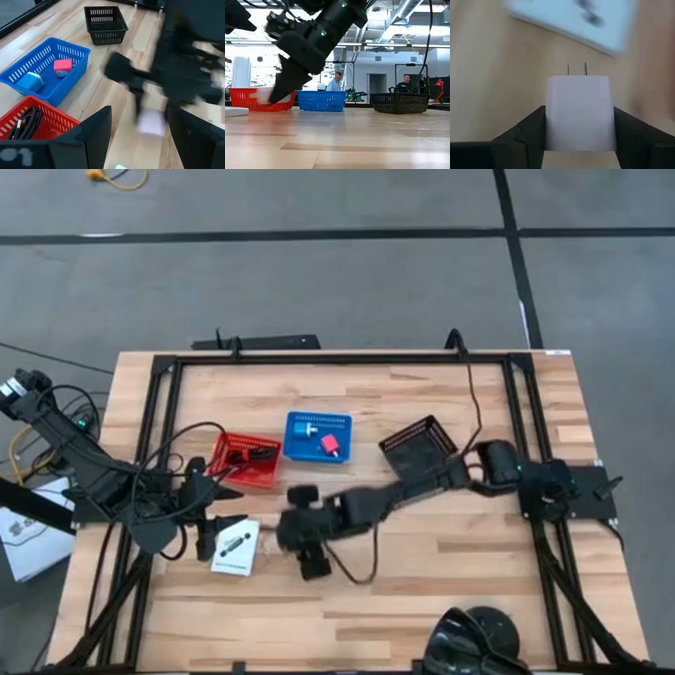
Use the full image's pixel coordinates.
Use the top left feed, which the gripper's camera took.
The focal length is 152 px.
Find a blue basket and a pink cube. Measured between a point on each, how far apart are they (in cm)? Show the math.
Blue basket: at (47, 70), depth ≈ 37.1 cm
Pink cube: at (62, 67), depth ≈ 34.1 cm
Difference across the image ≈ 5.3 cm
Depth difference = 37.1 − 34.1 = 3.0 cm
Distance = √(difference across the image² + depth difference²) = √(5.3² + 3.0²) = 6.1 cm
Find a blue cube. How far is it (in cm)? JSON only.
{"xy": [30, 81], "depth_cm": 30.7}
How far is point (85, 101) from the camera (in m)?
0.33
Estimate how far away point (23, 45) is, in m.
0.42
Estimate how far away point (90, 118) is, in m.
0.08
